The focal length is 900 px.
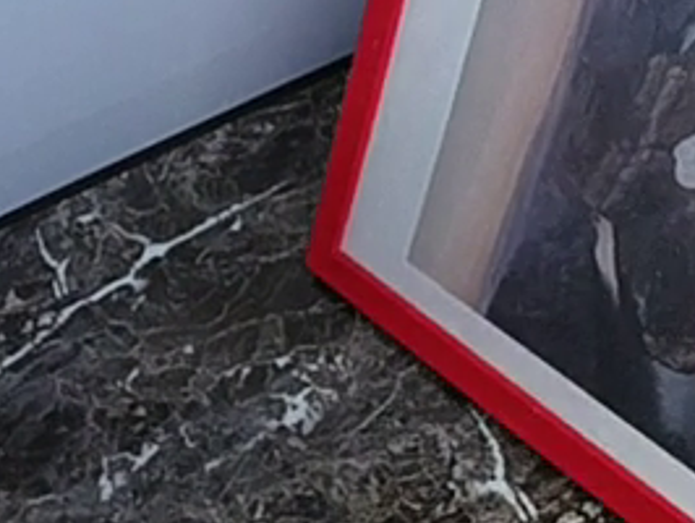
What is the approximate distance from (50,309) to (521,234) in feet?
1.038

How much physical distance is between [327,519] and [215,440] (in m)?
0.082

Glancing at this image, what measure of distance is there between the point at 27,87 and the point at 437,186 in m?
0.311

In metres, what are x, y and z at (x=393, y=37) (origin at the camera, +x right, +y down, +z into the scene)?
(0.025, -0.116, 0.459)

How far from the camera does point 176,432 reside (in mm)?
499

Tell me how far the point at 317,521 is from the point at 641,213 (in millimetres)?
222

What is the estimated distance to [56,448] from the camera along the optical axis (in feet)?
1.658

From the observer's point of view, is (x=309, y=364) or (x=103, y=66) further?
(x=103, y=66)

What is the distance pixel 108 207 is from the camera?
61.7 centimetres

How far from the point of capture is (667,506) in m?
0.398

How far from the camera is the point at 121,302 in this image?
56.3 centimetres

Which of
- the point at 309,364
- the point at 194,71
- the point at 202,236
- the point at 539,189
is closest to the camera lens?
the point at 539,189

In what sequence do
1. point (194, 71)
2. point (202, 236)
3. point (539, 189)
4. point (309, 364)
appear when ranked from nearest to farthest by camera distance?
point (539, 189), point (309, 364), point (202, 236), point (194, 71)

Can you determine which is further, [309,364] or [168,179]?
[168,179]

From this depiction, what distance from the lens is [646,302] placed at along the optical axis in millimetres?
388

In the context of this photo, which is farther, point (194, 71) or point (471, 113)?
point (194, 71)

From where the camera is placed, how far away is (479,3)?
0.414 metres

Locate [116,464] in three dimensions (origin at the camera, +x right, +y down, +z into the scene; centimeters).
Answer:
(-12.9, 11.7, 49.3)

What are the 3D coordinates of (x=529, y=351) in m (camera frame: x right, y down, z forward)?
(0.091, 0.046, 0.444)

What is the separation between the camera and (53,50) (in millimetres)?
580

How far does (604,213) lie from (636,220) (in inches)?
0.64

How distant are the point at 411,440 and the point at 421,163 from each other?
14.6 centimetres

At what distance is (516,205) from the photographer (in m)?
0.429
